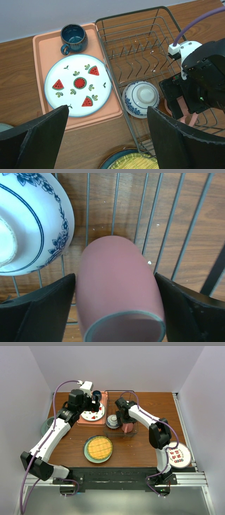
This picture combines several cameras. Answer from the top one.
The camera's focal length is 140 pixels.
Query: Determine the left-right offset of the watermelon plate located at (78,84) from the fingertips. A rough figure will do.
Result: Left 4 inches.
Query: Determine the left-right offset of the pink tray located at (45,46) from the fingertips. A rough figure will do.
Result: Left 9 inches.
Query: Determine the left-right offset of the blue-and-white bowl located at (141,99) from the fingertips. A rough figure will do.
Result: Right 3 inches.
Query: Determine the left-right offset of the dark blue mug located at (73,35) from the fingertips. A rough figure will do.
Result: Left 5 inches.
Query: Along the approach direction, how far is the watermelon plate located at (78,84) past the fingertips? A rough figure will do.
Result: Roughly 8 inches.
